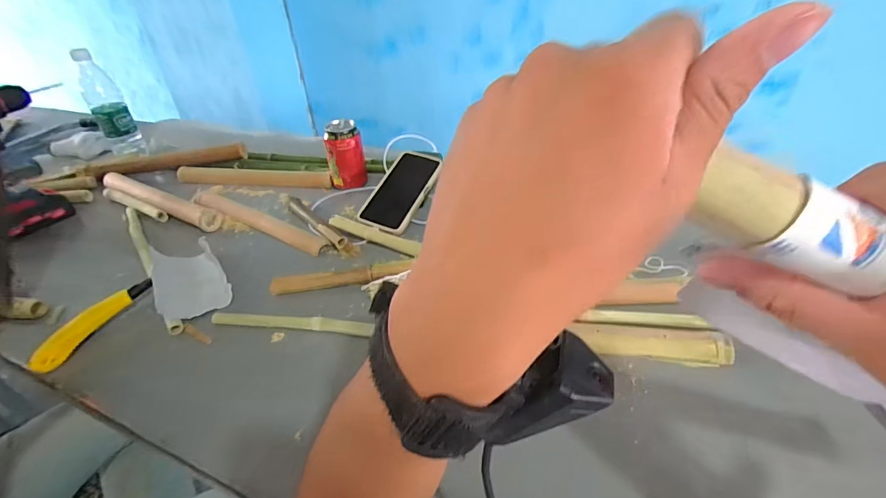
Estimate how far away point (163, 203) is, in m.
0.709
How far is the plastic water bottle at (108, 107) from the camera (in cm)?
82.9
